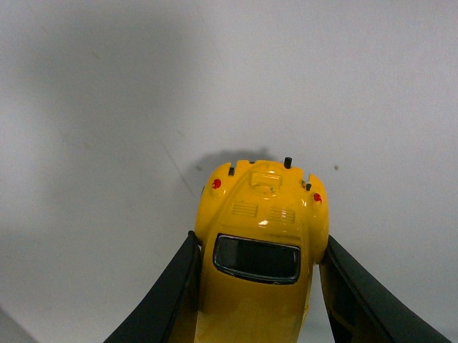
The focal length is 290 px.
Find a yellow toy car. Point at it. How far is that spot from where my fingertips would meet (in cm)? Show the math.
Where the fingertips would meet: at (253, 235), depth ≈ 10.2 cm
Yellow toy car: at (262, 221), depth ≈ 8.4 cm
Forward = object depth − fingertip depth = 8.4 − 10.2 = -1.8 cm
Right of the fingertips ≈ 0.1 cm
Down from the fingertips ≈ -0.8 cm
Distance = √(forward² + right² + down²) = √((-1.8)² + 0.1² + (-0.8)²) = 2.0 cm
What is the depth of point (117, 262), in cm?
15.5
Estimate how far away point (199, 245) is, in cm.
9.0
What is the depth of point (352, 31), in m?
0.093
